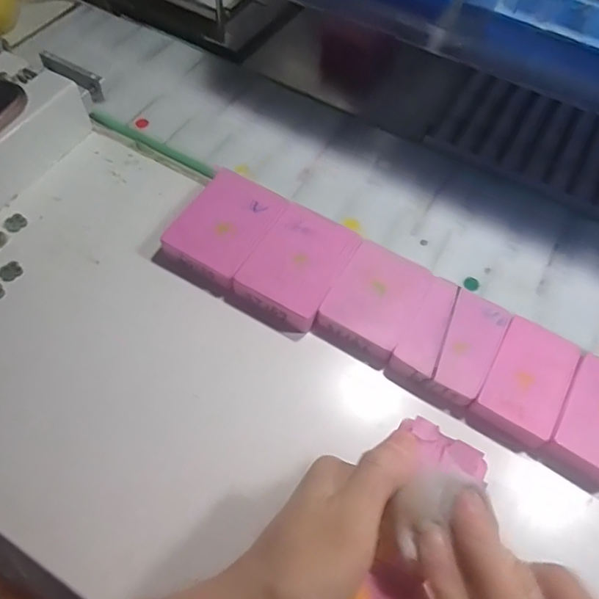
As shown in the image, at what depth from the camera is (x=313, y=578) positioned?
0.615ft

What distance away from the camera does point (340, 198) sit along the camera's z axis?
38.0 centimetres

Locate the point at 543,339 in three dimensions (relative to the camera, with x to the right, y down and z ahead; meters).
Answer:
(0.153, 0.025, 0.317)

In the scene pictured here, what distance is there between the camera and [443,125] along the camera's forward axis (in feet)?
1.434

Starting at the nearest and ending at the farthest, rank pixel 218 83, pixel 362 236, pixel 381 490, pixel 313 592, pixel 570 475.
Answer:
1. pixel 313 592
2. pixel 381 490
3. pixel 570 475
4. pixel 362 236
5. pixel 218 83

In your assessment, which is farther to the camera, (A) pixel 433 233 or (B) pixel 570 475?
(A) pixel 433 233

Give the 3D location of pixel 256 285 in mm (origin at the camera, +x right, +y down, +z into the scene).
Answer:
(-27, -9, 324)

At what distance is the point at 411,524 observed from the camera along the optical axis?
21.2cm

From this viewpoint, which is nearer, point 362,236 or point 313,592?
point 313,592

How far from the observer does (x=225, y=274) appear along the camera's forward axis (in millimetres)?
327

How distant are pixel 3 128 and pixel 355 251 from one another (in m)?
0.252

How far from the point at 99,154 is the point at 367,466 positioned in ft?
1.058

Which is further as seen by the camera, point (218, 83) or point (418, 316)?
point (218, 83)

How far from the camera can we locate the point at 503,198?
15.27 inches

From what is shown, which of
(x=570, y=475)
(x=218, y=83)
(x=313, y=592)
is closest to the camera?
(x=313, y=592)

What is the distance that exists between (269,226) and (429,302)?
4.65 inches

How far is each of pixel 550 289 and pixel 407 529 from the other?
0.707 feet

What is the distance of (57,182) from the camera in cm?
38.2

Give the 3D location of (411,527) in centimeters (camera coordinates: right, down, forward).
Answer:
(4.7, 9.6, 21.2)

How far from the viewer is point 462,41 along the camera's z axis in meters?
0.321

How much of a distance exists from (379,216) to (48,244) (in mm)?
237

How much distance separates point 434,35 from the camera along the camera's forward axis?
32.5 centimetres

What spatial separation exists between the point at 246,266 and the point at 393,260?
0.325 ft
